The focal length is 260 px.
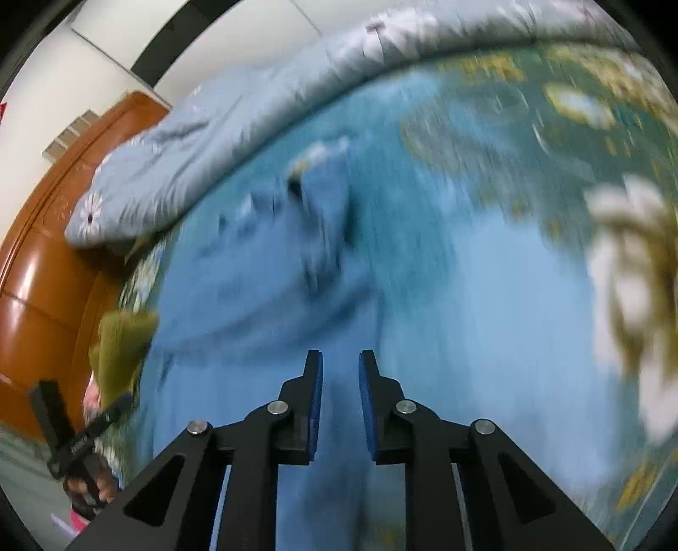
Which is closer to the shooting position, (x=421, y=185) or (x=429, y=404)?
(x=429, y=404)

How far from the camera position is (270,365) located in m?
0.188

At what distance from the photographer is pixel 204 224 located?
0.417 m

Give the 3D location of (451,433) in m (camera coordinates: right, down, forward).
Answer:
(0.036, 0.044, 0.067)

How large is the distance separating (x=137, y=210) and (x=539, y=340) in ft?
2.589

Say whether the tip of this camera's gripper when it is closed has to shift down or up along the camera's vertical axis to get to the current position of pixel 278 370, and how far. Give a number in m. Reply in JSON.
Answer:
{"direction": "down", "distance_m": 0.021}

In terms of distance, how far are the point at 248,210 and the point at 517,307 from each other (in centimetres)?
33.3

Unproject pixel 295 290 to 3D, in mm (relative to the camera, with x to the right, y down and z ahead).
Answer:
(-30, 0, 184)

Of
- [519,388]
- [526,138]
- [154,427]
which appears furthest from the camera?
[154,427]

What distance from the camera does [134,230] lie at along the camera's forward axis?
54.2 cm

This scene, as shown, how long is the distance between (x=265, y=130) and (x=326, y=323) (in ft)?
1.299

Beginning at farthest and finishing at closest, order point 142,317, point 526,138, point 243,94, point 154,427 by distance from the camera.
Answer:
point 243,94, point 142,317, point 154,427, point 526,138

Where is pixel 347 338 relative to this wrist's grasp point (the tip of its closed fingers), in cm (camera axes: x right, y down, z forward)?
(0.5, -0.7, 3.2)

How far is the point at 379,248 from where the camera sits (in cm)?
17.8

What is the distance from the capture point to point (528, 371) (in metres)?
0.095

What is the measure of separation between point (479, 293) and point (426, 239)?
0.168 ft

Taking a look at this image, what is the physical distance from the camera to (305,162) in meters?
0.299

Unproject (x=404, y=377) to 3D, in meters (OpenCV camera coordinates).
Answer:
(0.036, 0.046, 0.132)

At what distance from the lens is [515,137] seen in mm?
146

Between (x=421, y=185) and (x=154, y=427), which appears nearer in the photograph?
(x=421, y=185)

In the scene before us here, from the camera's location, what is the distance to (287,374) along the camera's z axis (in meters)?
0.177

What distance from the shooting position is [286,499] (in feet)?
0.425

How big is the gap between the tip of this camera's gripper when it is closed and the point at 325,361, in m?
0.036

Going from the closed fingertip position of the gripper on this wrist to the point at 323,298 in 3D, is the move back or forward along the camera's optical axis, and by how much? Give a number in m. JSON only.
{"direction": "forward", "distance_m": 0.044}

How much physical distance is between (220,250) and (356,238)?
0.695 feet

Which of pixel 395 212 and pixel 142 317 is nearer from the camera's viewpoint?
pixel 395 212

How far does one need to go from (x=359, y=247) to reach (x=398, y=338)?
0.249 feet
